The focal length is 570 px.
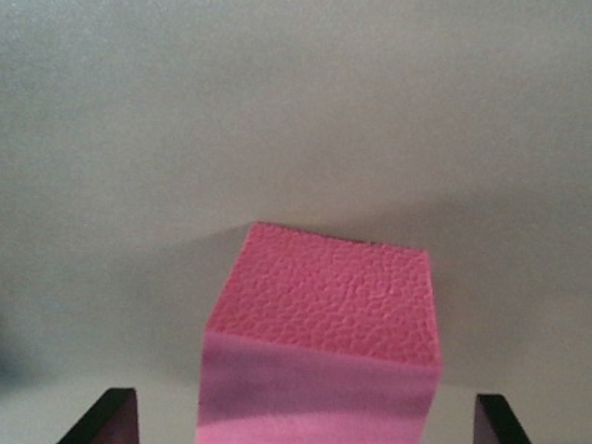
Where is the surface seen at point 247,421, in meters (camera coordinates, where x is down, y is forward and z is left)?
(0.054, 0.157, 0.013)

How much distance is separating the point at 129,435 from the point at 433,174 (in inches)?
4.50

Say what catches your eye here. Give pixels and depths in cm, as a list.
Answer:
- pink block (321, 372): 14.6 cm

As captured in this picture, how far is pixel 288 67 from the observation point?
0.556 ft

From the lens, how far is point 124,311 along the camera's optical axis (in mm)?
222

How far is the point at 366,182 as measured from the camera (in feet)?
0.602

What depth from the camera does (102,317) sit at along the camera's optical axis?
225 millimetres

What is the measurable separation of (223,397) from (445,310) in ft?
0.289

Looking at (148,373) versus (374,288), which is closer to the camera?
(374,288)

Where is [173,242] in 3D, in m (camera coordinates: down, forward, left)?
(0.007, 0.204, 0.042)

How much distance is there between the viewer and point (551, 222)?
181 mm

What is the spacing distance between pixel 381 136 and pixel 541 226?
0.200 feet

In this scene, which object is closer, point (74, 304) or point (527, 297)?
point (527, 297)

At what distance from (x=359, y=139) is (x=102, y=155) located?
0.277 ft

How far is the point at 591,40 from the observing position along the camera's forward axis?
0.153 metres

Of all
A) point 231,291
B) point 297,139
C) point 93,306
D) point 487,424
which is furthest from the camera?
point 93,306

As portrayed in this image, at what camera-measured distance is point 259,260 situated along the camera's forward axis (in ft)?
0.574

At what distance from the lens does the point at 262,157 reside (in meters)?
0.184
